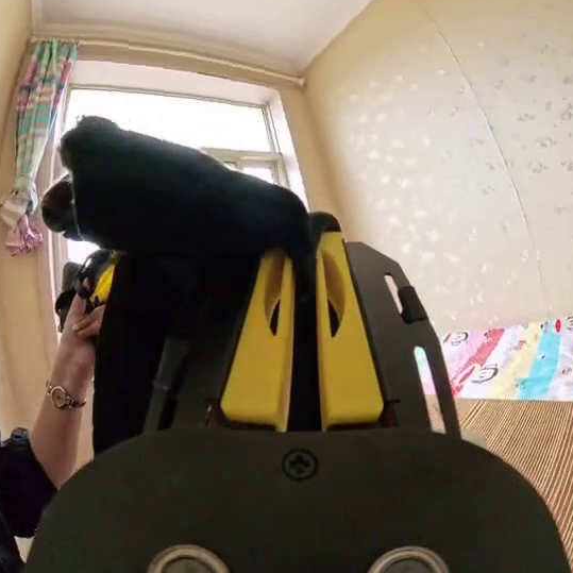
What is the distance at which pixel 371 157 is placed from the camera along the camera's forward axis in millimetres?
1992

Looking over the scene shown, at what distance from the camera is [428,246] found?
5.831 feet

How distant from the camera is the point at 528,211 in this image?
3.962 ft

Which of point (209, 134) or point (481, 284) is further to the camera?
point (209, 134)

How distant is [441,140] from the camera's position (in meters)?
1.514

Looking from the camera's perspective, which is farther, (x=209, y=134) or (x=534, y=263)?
(x=209, y=134)

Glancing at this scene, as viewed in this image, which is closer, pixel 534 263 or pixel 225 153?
pixel 534 263

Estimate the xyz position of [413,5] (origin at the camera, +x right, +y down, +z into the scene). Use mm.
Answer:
(881, -1891, 1305)

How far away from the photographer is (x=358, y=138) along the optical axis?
80.33 inches

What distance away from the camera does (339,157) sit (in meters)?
2.250

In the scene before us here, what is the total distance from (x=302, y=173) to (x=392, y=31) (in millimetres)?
1338

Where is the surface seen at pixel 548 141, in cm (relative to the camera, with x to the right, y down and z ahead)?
(135.0, -67.4, 101.7)

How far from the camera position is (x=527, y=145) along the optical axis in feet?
3.641

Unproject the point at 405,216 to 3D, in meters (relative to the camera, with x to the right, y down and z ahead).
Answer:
(0.816, -0.461, 1.873)

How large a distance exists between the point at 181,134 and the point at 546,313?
275.3 centimetres

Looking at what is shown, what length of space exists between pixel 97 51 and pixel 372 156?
226.6 cm

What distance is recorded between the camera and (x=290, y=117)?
7.595 ft

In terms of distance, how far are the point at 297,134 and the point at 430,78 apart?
1.226m

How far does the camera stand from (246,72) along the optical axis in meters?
2.086

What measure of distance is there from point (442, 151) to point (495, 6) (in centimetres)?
100.2

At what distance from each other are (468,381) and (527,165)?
1.138 meters
